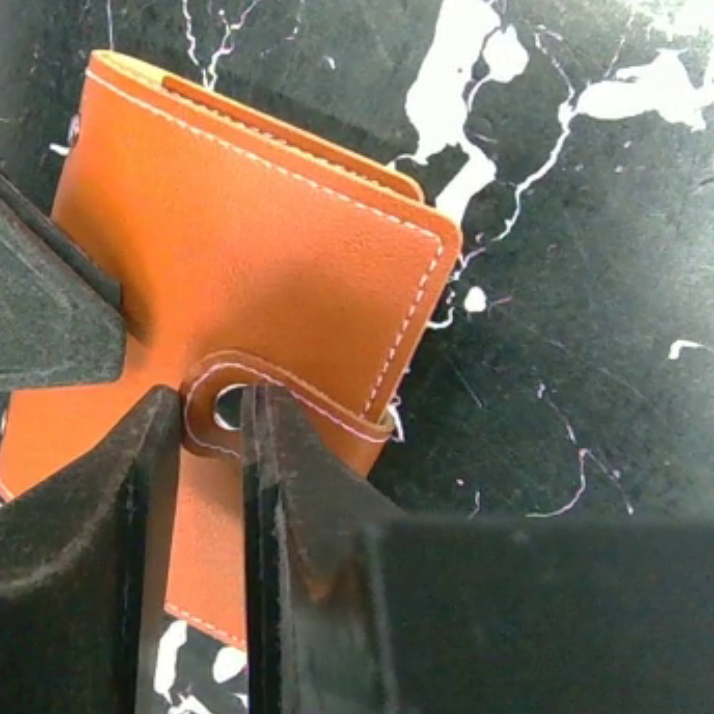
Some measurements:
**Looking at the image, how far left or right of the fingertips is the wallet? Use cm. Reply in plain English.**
1.3 cm to the right or so.

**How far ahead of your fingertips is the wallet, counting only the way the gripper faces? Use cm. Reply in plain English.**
Roughly 1.6 cm ahead of the tips.

